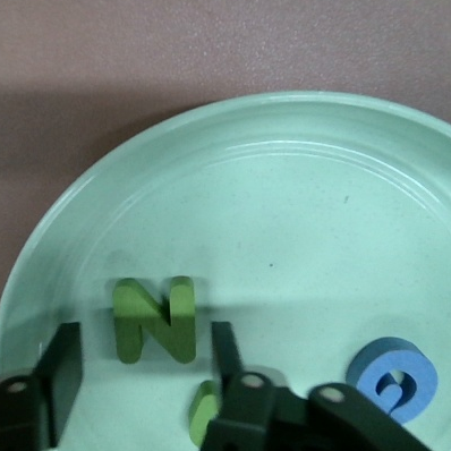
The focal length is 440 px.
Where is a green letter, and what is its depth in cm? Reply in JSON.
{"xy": [172, 326], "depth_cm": 15.8}
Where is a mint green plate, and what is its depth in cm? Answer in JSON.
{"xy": [333, 222], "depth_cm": 15.7}
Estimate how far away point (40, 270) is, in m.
0.144
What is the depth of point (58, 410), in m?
0.125
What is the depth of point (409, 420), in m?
0.168
